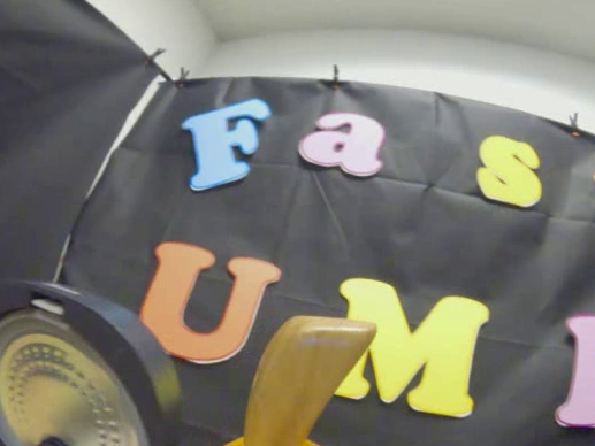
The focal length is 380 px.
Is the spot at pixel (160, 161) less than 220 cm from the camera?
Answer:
yes
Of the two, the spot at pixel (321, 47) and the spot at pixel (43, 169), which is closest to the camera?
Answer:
spot at pixel (43, 169)
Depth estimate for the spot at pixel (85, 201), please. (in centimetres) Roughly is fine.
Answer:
84
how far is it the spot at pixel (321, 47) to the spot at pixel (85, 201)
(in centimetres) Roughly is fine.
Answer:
154
